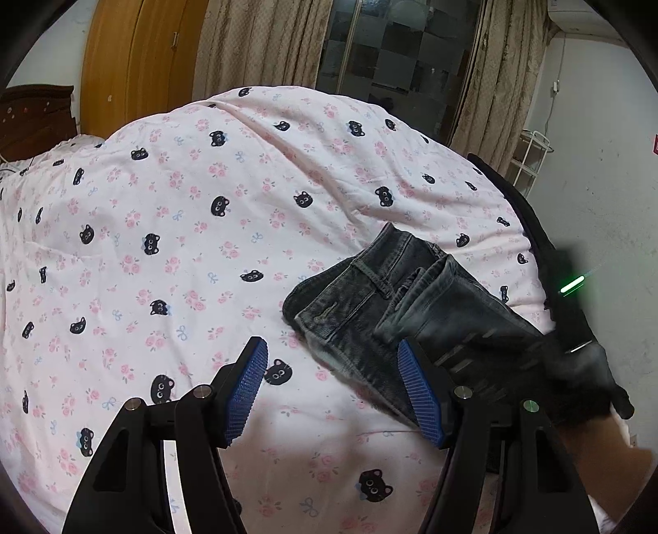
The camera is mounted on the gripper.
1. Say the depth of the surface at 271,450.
The surface at 271,450 sits about 6.6 in away.
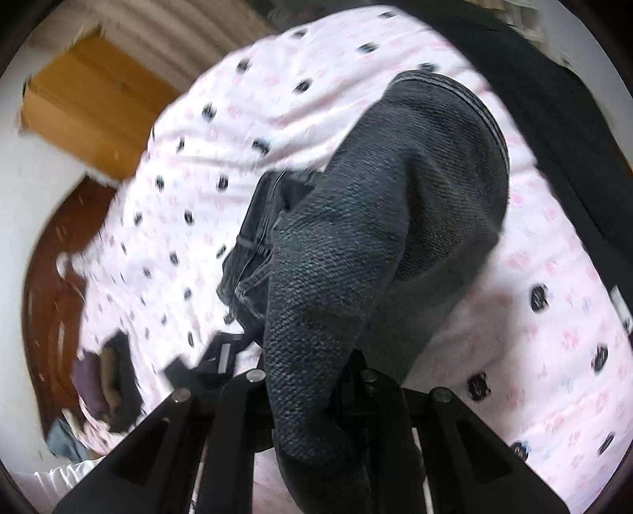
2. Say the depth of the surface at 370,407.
The surface at 370,407 sits about 2.9 in away.
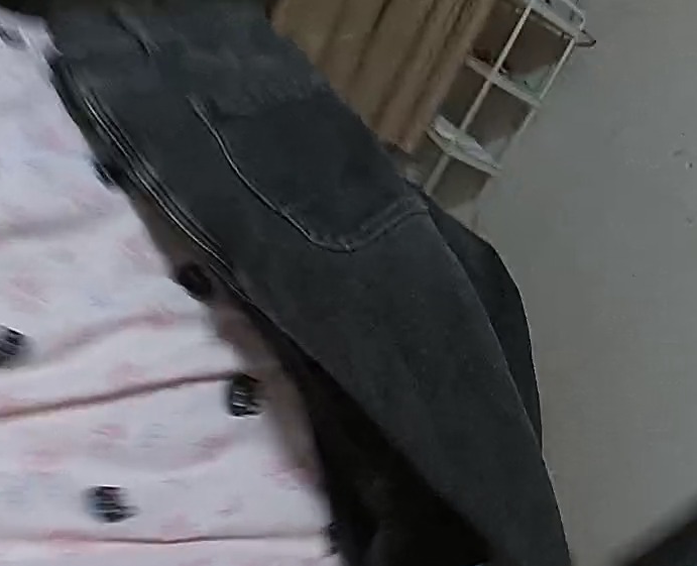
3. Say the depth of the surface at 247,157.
The surface at 247,157 sits about 17.1 in away.
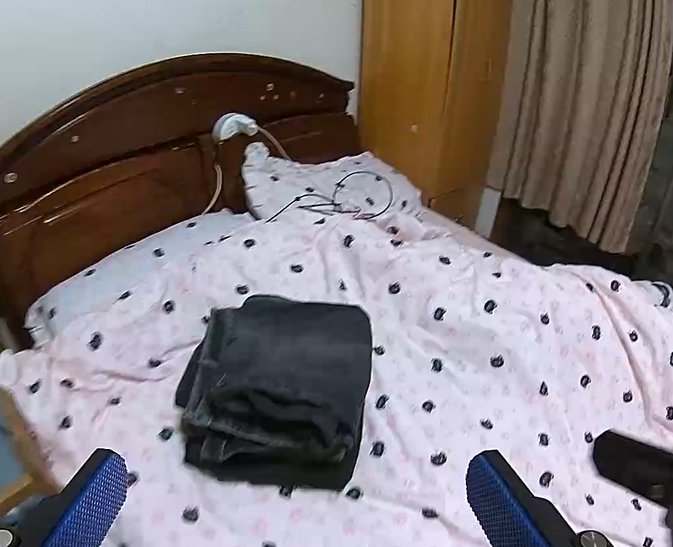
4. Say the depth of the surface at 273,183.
The surface at 273,183 sits about 50.7 in away.
